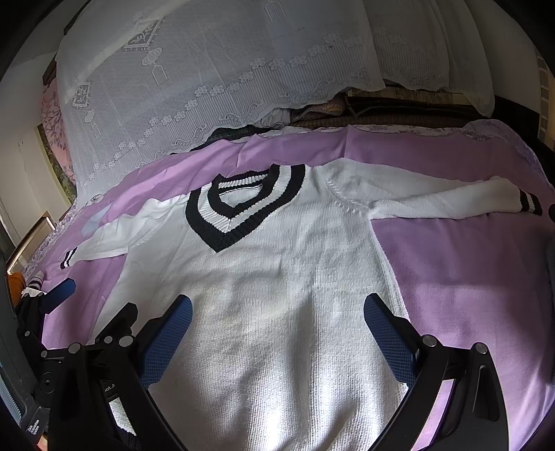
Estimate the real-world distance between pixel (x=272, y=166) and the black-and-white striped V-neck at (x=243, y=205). about 12.1 centimetres
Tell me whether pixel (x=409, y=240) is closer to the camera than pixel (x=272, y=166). yes
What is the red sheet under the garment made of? The sheet is purple, not red; its material isn't clear.
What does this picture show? A light-colored long-sleeved garment is laid flat on a purple covering, with black robotic grippers in the foreground.
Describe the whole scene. A white long-sleeved top with a black-trimmed V-neck lies spread out on a purple sheet, with its sleeves stretched to both sides. Behind it hangs a sheer white lace-patterned fabric. Black gripper parts with blue pads reach in from the bottom corners.
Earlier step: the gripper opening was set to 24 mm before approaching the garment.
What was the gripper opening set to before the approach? 24 mm
